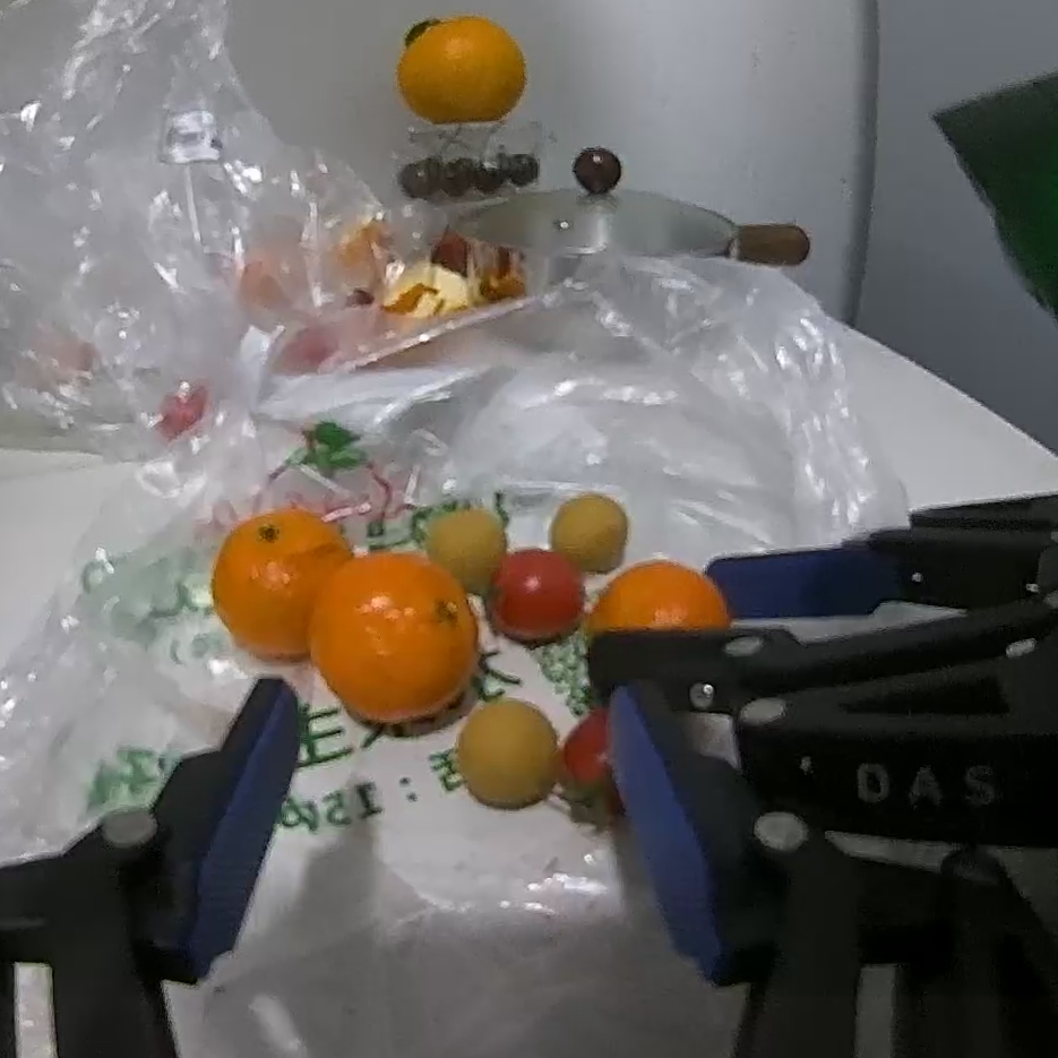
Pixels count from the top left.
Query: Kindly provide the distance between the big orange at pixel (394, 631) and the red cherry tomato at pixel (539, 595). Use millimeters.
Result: 50 millimetres
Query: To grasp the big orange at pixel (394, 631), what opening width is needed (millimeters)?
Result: 42 millimetres
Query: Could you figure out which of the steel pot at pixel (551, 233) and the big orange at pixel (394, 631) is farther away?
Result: The steel pot
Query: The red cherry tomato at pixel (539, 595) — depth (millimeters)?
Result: 196 millimetres
